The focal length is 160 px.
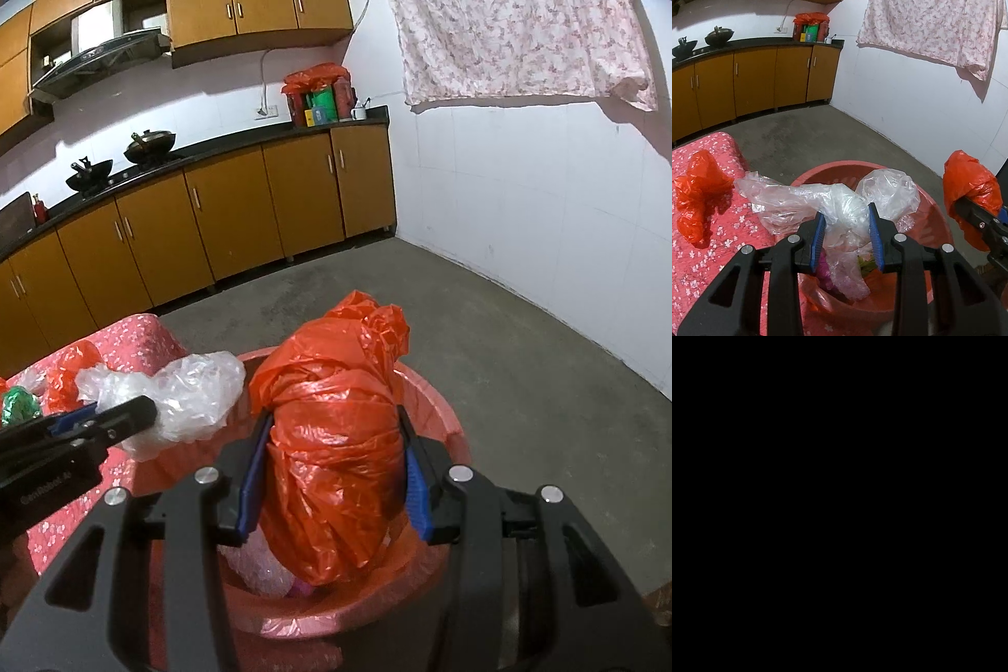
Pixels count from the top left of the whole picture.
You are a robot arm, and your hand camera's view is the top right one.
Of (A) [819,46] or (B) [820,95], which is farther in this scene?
(B) [820,95]

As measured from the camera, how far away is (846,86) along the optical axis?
1.59 metres

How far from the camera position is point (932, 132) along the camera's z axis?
1.07 metres

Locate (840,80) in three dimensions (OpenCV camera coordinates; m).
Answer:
(-0.006, -0.995, 1.622)

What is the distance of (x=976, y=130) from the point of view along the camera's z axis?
0.78m

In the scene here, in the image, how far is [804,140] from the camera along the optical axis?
121.4 centimetres

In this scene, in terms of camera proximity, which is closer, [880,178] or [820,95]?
[880,178]

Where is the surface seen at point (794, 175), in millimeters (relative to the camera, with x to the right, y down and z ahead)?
(-272, 45, 928)

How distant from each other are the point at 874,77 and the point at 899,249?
60.53 inches

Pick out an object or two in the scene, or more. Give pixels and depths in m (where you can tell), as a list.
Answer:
- red plastic basin (939, 219): 0.235 m
- pink flowered cloth (693, 258)
- crumpled clear plastic bag (822, 199)

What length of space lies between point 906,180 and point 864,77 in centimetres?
153.5

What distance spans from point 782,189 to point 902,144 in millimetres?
1382

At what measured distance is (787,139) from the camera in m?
1.19

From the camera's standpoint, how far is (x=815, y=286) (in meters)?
0.12

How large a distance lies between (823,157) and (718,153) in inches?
33.59

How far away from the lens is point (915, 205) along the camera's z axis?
0.13 meters

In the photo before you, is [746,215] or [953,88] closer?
[746,215]

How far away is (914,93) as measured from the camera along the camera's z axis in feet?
3.50
